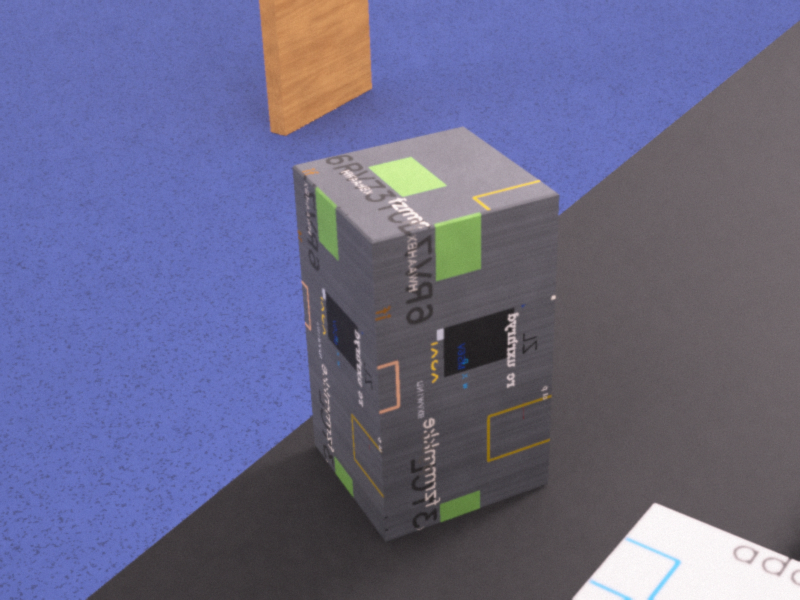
[request] How far is the box @ column 428, row 324 from where the picture was taken? Use cm. Use a full sentence.
[reply] The box @ column 428, row 324 is at a depth of 45.5cm.
[request] Can you estimate how far the box @ column 428, row 324 is from pixel column 417, row 361? Use cm. Use a full sentence.
[reply] Measured point to point, pixel column 417, row 361 and the box @ column 428, row 324 are 1.5cm apart.
[request] Between pixel column 327, row 350 and pixel column 648, row 31, what's closest to the camera? Use a full sentence.
[reply] Of pixel column 327, row 350 and pixel column 648, row 31, the camera is closer to pixel column 327, row 350.
[request] please estimate depth for pixel column 417, row 361
Use cm. Use a full sentence.
[reply] Pixel column 417, row 361 lies at roughly 46.1cm from the camera.
[request] Could you figure out which of pixel column 485, row 6 and pixel column 432, row 505 is farther away? Use a full sentence.
[reply] Of pixel column 485, row 6 and pixel column 432, row 505, the more remote from the camera is pixel column 485, row 6.
[request] Tell me how far into the scene pixel column 488, row 183 sits, measured from the camera. Use cm. Use a full sentence.
[reply] The z-distance from the camera to pixel column 488, row 183 is 46.3cm.
